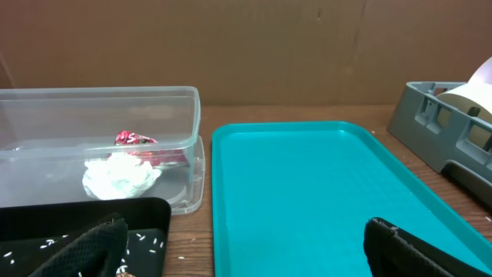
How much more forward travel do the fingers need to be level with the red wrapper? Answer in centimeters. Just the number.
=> 16.7
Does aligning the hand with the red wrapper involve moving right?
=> no
